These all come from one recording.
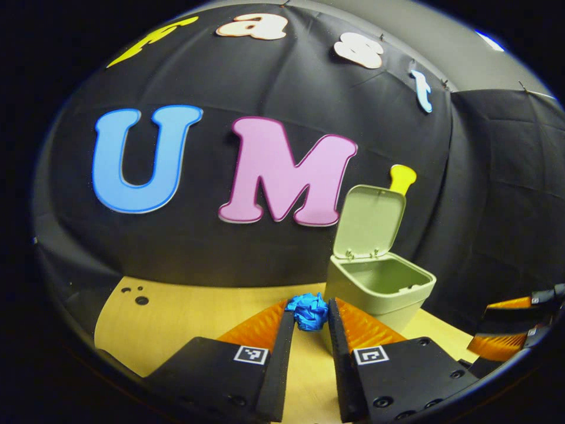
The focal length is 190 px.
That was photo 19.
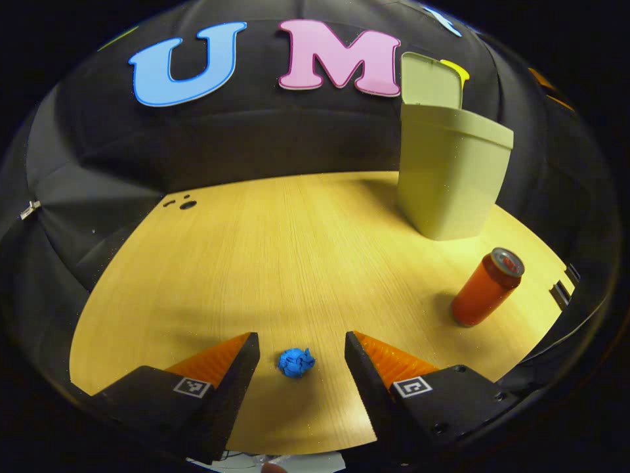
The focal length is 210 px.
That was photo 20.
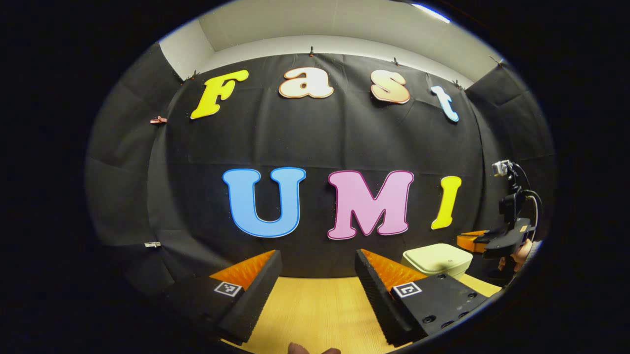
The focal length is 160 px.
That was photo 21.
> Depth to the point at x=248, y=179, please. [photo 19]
roughly 45.4 cm
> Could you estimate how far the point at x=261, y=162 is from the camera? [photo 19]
roughly 44.8 cm
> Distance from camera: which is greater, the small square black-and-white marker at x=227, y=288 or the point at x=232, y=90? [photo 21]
the point at x=232, y=90
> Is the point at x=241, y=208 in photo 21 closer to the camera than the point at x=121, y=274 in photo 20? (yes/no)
no
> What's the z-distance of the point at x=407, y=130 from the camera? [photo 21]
roughly 57.2 cm
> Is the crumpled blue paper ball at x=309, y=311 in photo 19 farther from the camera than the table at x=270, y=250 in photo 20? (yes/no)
no
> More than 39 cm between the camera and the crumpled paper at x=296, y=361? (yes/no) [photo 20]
no
